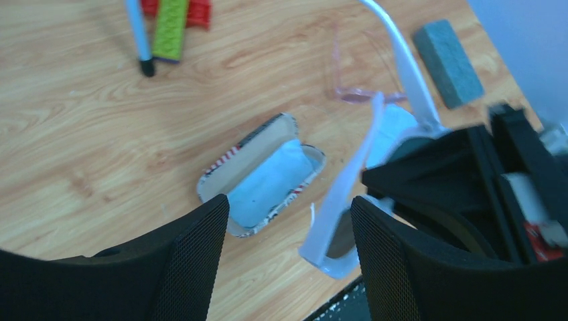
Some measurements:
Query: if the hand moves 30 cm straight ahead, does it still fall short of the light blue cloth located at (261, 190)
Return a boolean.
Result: false
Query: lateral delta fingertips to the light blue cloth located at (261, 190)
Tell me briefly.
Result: Best guess: 3.9 cm to the left.
